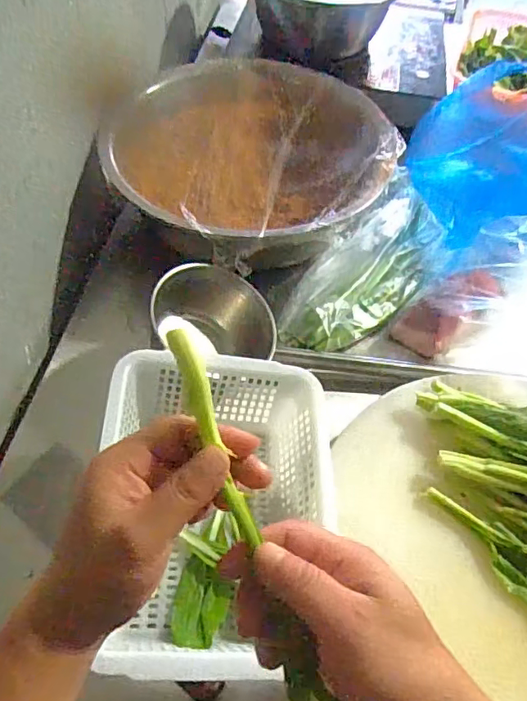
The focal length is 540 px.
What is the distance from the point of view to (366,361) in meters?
0.682

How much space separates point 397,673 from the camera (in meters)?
0.242

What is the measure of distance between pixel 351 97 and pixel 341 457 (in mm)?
574

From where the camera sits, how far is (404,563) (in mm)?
531

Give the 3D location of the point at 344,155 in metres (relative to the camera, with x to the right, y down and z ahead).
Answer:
(0.114, -0.274, 0.759)

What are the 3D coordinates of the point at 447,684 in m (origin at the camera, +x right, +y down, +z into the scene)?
(0.082, 0.150, 0.242)

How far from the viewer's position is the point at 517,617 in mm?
503

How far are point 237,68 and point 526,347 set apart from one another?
0.614 meters

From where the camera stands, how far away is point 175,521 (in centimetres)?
26.1

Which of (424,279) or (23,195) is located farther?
(424,279)

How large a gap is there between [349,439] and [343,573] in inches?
13.13

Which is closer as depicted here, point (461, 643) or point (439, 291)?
point (461, 643)

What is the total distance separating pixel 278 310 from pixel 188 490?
0.479m

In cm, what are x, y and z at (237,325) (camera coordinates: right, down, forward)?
(-3.3, -3.2, 69.7)

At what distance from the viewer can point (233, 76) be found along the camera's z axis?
826 mm

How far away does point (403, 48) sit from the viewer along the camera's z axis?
1039mm

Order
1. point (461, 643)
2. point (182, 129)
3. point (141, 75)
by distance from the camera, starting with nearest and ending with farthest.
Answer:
point (461, 643)
point (182, 129)
point (141, 75)

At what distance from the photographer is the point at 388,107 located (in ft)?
3.033

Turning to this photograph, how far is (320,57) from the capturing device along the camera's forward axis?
997mm

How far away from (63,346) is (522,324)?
2.200 ft

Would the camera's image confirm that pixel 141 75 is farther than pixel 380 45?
No

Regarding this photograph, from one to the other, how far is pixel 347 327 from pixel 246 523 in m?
0.460

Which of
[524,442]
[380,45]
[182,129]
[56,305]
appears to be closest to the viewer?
[524,442]
